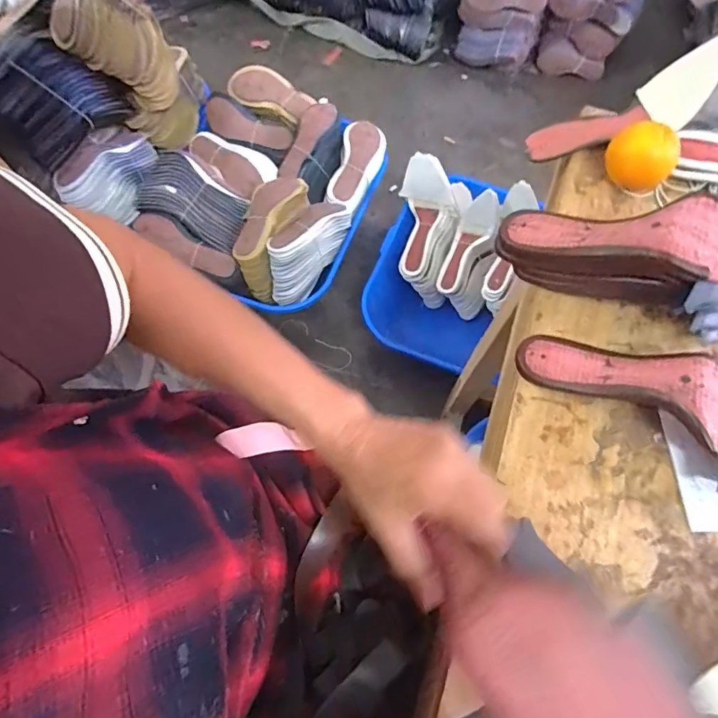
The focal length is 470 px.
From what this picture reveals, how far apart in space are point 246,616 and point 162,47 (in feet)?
3.971

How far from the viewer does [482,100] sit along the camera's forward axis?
1.683 m

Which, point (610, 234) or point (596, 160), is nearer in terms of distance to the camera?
point (610, 234)

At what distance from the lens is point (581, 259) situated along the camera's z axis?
1.351ft

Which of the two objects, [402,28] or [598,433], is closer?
[598,433]

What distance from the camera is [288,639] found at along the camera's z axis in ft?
1.453

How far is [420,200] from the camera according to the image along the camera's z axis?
3.753 feet

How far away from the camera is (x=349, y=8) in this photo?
167.3 centimetres

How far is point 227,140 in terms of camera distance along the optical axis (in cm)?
118.7

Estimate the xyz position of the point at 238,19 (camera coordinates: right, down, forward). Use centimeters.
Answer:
(-44.9, -127.7, 176.2)

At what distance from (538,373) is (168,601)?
341 millimetres

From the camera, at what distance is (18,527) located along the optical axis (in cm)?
16.3

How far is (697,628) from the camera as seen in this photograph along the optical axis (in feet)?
1.136

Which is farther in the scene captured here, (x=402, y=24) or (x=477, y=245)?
(x=402, y=24)

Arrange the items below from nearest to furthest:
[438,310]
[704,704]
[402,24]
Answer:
[704,704] < [438,310] < [402,24]

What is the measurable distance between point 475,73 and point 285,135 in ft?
2.930

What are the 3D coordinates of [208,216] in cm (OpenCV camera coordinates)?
(-34.0, -32.5, 107.9)

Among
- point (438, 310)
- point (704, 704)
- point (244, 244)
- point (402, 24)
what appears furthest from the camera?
point (402, 24)

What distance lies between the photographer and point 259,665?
0.383 m

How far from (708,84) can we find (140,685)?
0.715 meters

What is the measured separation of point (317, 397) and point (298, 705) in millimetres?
276

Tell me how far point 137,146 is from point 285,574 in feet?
3.684

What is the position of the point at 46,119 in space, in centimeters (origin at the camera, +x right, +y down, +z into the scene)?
(-68.3, -52.8, 105.6)
